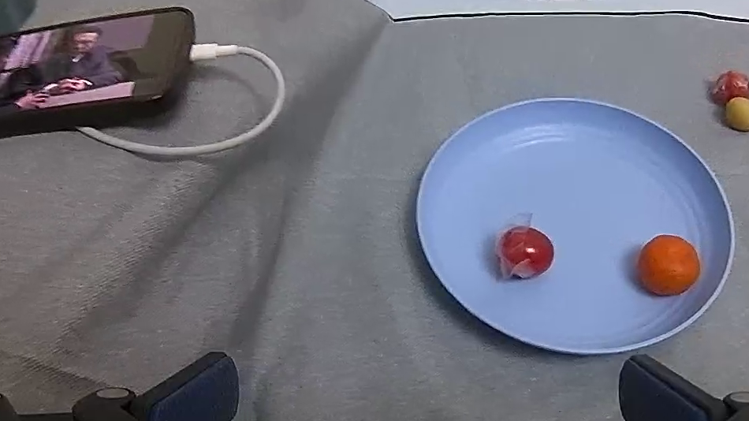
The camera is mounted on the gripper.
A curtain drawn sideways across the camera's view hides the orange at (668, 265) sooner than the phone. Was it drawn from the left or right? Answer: Right.
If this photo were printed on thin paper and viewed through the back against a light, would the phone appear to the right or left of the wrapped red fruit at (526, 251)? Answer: Right.
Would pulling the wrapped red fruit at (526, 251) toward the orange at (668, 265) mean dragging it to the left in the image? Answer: No.
